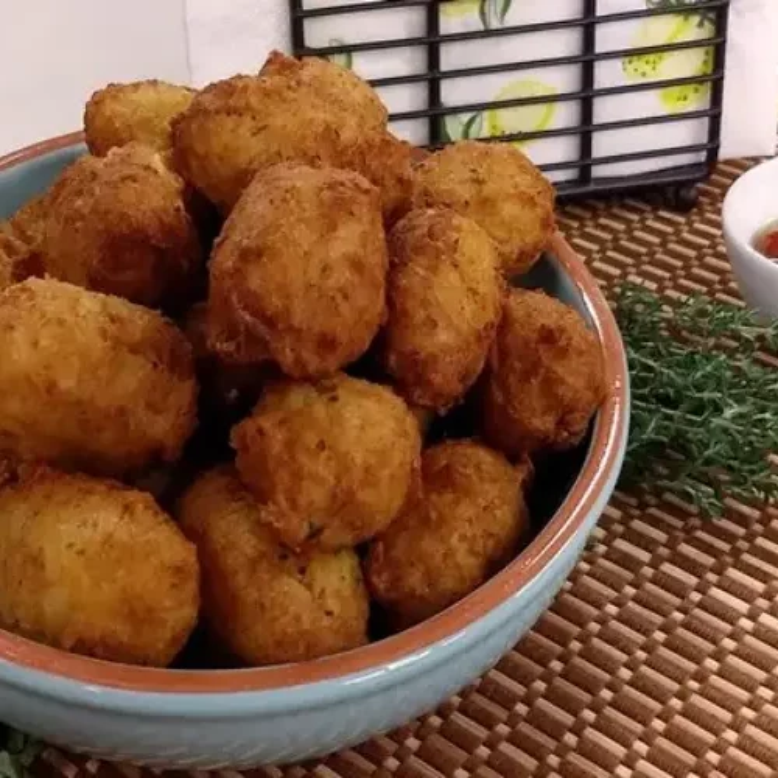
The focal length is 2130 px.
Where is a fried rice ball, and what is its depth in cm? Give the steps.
Pixel: (288, 133)
Endpoints: (173, 126), (413, 151)
Size in the image = √((413 − 173)² + (151 − 126)²) = 241 px
True size ≈ 6.2 cm
Depth = focal length × true size / size in the image = 2130 × 6.2 / 241 = 54.8 cm
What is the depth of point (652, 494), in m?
0.626
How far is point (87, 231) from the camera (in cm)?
54.1
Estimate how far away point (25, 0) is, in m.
0.796
